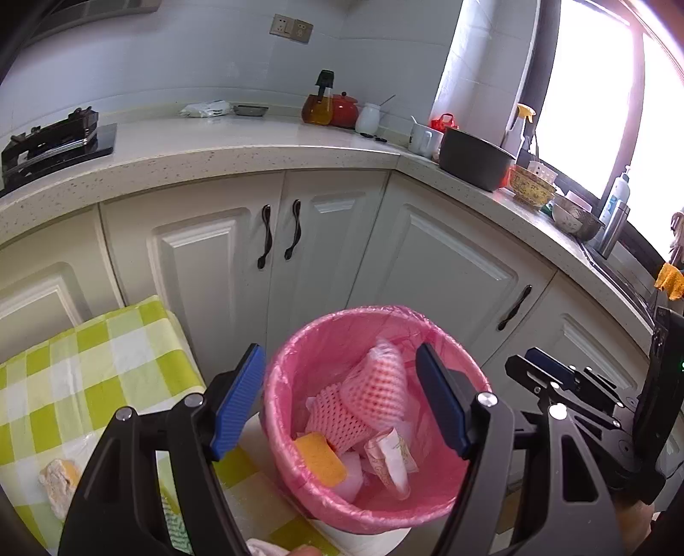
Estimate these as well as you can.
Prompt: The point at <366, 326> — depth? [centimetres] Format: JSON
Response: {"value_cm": 31.3}

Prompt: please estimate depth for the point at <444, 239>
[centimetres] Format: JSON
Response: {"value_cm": 56.8}

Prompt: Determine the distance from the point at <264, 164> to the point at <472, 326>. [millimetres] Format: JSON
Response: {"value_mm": 560}

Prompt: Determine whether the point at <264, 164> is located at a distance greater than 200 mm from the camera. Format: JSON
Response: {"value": true}

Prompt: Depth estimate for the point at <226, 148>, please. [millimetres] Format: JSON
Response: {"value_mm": 278}

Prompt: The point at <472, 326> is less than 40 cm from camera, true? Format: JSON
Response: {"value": false}

